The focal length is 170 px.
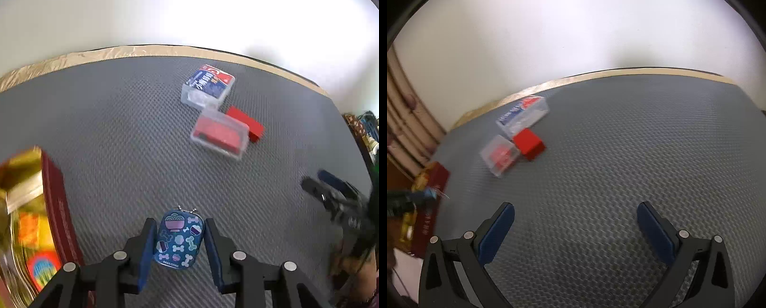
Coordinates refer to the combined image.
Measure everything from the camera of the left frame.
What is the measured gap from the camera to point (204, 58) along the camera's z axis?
0.334 meters

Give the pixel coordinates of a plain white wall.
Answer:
[182,16]

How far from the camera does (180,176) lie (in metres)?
0.184

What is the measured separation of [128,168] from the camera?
0.581 feet

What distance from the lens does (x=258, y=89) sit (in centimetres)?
31.0

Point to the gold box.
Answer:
[14,221]

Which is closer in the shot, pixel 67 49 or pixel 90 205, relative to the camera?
pixel 90 205

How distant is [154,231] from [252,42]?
0.487 m

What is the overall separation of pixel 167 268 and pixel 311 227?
20.1 cm

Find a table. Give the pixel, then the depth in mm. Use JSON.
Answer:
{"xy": [115, 118], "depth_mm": 209}

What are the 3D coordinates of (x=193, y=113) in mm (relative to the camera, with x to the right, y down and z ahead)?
(6, -56, 237)

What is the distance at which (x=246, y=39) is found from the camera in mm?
363

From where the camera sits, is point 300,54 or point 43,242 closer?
point 43,242

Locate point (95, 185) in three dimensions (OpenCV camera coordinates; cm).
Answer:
(-9.8, 3.1, 16.0)

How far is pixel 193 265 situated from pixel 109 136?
17.3 centimetres

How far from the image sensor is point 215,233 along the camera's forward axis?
0.093 metres

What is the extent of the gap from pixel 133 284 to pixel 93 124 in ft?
0.658

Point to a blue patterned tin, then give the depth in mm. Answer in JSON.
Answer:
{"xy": [179, 239], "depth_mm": 98}

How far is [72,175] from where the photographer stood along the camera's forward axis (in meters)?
0.160

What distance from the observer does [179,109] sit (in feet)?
0.773

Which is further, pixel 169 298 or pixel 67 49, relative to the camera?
pixel 67 49
